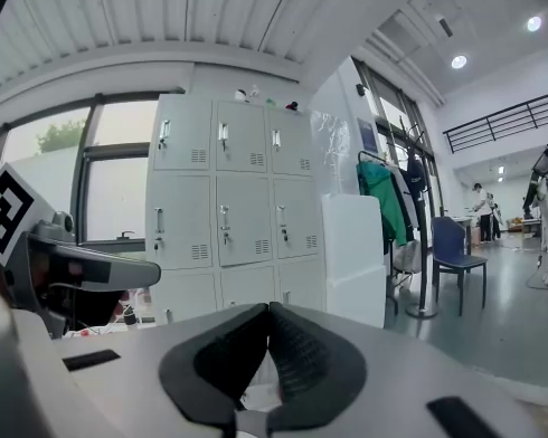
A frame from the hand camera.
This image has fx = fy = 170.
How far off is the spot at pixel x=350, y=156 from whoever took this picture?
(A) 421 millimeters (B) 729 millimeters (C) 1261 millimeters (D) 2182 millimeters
(C) 1261 millimeters
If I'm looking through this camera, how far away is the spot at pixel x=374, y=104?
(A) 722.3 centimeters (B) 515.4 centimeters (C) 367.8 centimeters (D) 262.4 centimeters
(D) 262.4 centimeters
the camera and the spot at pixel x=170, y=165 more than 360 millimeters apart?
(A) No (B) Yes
(B) Yes
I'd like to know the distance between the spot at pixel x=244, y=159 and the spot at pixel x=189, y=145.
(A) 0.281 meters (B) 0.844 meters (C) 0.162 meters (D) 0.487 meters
(A) 0.281 meters
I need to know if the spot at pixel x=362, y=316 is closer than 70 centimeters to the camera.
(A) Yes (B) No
(B) No
